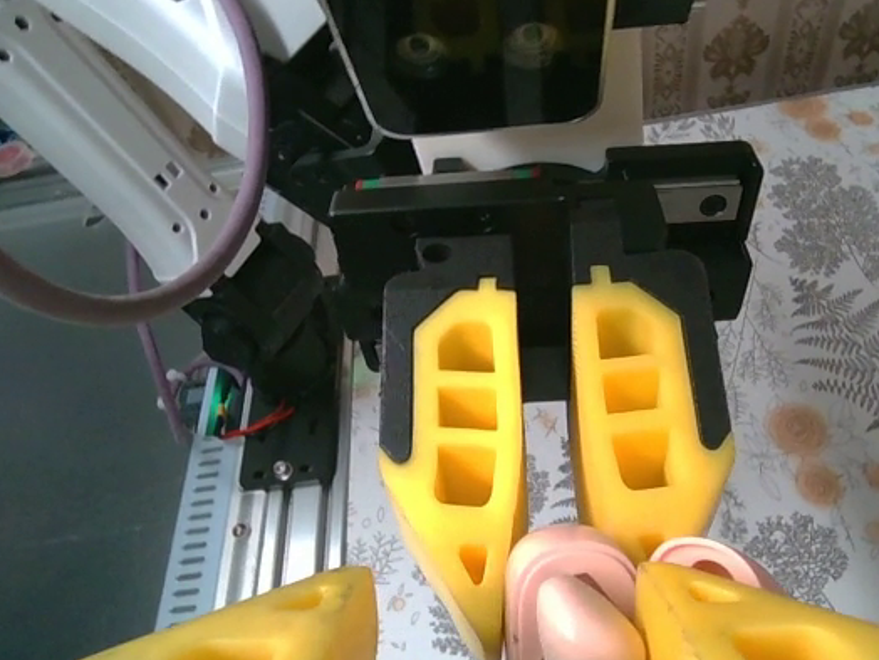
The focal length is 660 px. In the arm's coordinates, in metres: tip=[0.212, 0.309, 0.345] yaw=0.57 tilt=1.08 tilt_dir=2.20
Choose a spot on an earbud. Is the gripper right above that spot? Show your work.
Earbud: pixel (584, 635)
Going straight down, the gripper lands at: (508, 601)
Offset right in the image ≈ 0.010 m
Offset up in the image ≈ -0.006 m
Image right, in the arm's axes = (cos(yaw), sin(yaw)) = (cos(0.57), sin(0.57)) = (0.842, 0.540)
Image up, in the arm's axes = (-sin(yaw), cos(yaw)) = (-0.540, 0.842)
Move = offset right × image right + offset up × image up = 0.010 × (0.842, 0.540) + (-0.006) × (-0.540, 0.842) = (0.012, 0.000) m
Goal = tip + move = (0.212, 0.309) + (0.012, 0.000) = (0.224, 0.309) m
Distance to move = √(0.012² + 0.000²) = 0.012 m
Lined up (within 0.02 m)? 0.012 < 0.02, so yes
